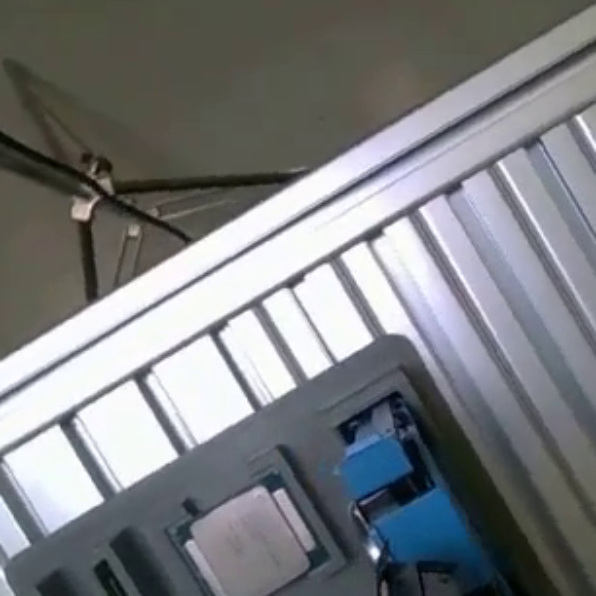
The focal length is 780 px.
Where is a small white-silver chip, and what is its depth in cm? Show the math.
Location: (246, 540)
Opposite edges: (223, 502), (276, 589)
Apparent size = sqrt((276 - 223)**2 + (589 - 502)**2) = 102 px
True size ~ 4.3 cm
Depth = focal length * true size / apparent size = 780 * 4.3 / 102 = 32.9 cm
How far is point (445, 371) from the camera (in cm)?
35.0
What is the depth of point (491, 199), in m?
0.351
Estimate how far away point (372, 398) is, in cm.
33.6
